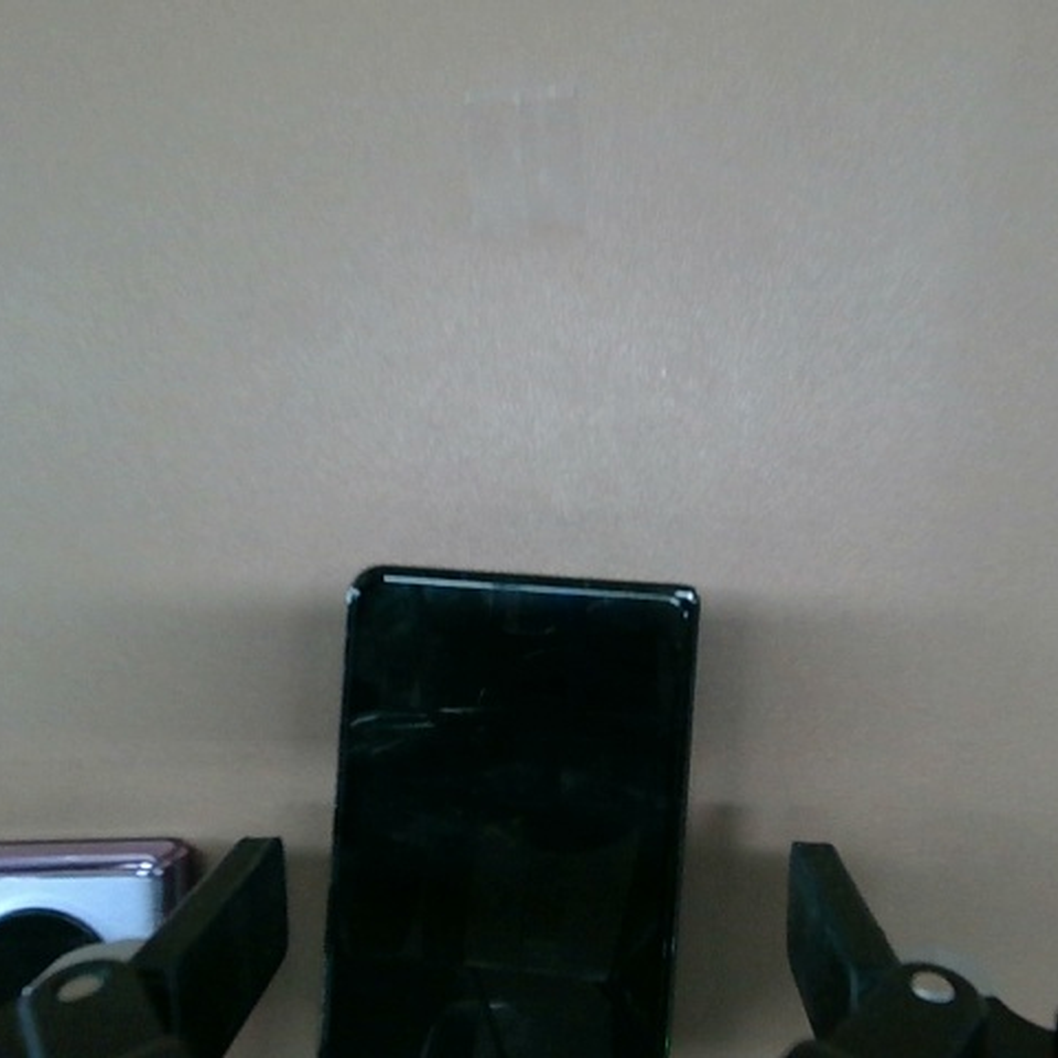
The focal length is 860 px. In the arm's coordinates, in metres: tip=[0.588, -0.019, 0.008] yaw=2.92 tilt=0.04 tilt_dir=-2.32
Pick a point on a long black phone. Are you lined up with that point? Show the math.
Long black phone: at (514, 805)
Spot straight below the gripper: (539, 861)
Offset right in the picture: about -0.004 m
Offset up in the picture: about 0.012 m
Picture right, in the arm's axes = (cos(yaw), sin(yaw)) = (cos(2.92), sin(2.92)) = (-0.976, 0.220)
Picture up, in the arm's axes = (-sin(yaw), cos(yaw)) = (-0.220, -0.976)
Move = offset right * picture right + offset up * picture up = -0.004 * (-0.976, 0.220) + 0.012 * (-0.220, -0.976) = (0.001, -0.013) m
Goal = tip + move = (0.588, -0.019) + (0.001, -0.013) = (0.589, -0.032) m
Distance to move = sqrt(0.001^2 + (-0.013)^2) = 0.013 m
Lined up (within 0.02 m)? 0.013 < 0.02, so yes
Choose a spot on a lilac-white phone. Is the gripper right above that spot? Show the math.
Lilac-white phone: at (14, 913)
Spot straight below the gripper: (539, 861)
Offset right in the picture: about -0.103 m
Offset up in the picture: about -0.010 m
Picture right, in the arm's axes = (cos(yaw), sin(yaw)) = (cos(2.92), sin(2.92)) = (-0.976, 0.220)
Picture up, in the arm's axes = (-sin(yaw), cos(yaw)) = (-0.220, -0.976)
Move = offset right * picture right + offset up * picture up = -0.103 * (-0.976, 0.220) + (-0.010) * (-0.220, -0.976) = (0.103, -0.013) m
Goal = tip + move = (0.588, -0.019) + (0.103, -0.013) = (0.691, -0.032) m
Distance to move = sqrt(0.103^2 + (-0.013)^2) = 0.104 m
Lined up (within 0.02 m)? 0.104 >= 0.02, so no
